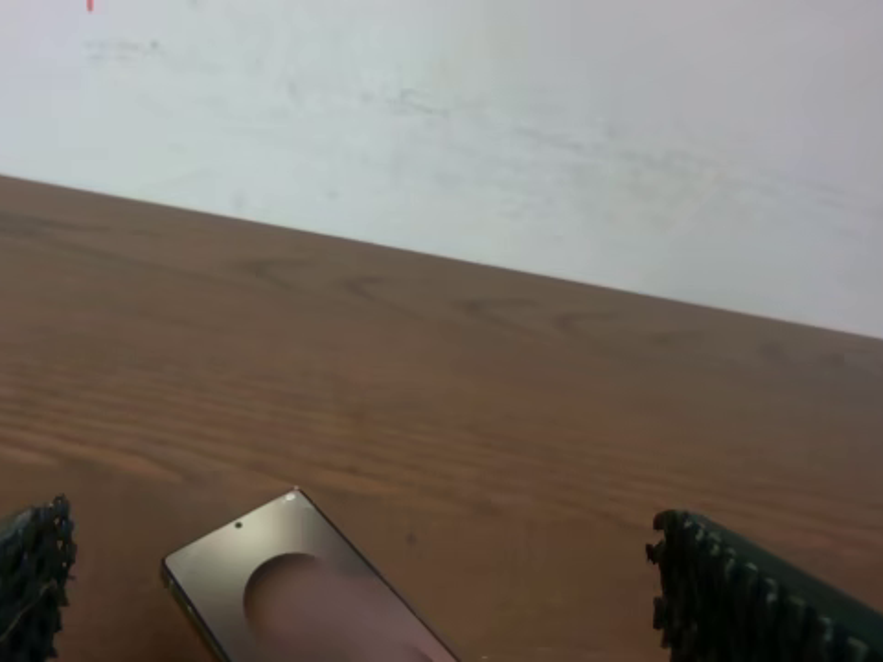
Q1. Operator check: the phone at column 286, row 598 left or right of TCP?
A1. Left

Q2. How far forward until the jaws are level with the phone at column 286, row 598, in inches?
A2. Approximately 4.2 in

